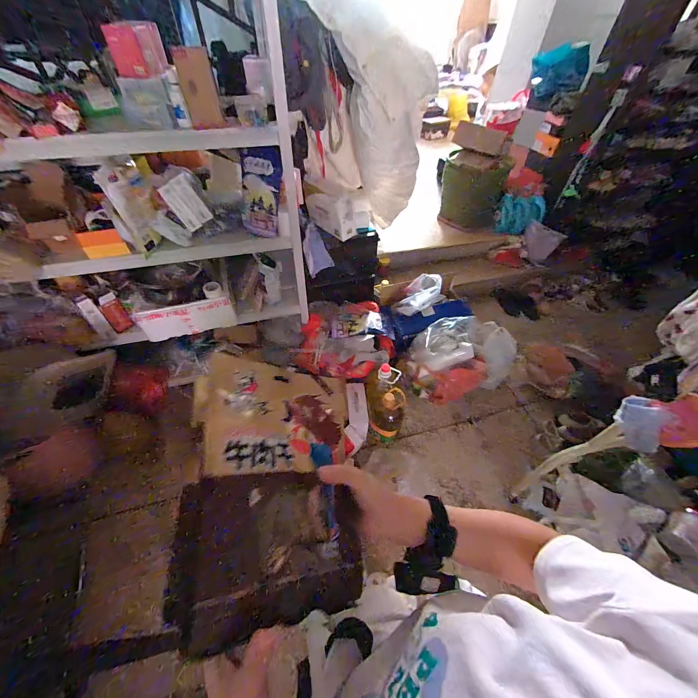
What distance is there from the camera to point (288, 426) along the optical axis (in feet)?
1.147

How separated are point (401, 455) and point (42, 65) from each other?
2.186 m

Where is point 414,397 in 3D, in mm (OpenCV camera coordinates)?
(356, 264, 1653)

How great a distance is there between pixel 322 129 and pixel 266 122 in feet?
1.604

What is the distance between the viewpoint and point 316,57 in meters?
1.219

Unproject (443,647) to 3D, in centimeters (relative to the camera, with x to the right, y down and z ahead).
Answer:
(7.5, 23.8, 24.1)

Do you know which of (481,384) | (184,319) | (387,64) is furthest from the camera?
(481,384)

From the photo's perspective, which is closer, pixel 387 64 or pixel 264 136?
pixel 264 136

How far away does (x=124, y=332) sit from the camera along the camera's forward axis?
1.437 metres

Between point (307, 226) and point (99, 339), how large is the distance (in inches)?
42.61

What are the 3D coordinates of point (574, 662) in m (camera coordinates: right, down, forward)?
(0.128, 0.177, 0.172)

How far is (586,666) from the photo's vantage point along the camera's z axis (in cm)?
16.8

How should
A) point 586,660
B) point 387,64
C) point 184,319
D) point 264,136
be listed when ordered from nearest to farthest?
point 586,660 < point 264,136 < point 387,64 < point 184,319

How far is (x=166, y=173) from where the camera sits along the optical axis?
1.167 meters

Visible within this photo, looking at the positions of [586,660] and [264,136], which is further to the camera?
[264,136]

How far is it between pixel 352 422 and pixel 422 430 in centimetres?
43.6

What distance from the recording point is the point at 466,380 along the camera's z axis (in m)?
1.630

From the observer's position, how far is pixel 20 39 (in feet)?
3.593

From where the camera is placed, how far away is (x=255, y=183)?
118.0cm

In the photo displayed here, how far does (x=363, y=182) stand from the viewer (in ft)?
5.064

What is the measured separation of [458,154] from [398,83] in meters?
1.456

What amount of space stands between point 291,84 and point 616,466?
201.1 centimetres

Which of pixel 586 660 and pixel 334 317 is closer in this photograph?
pixel 586 660
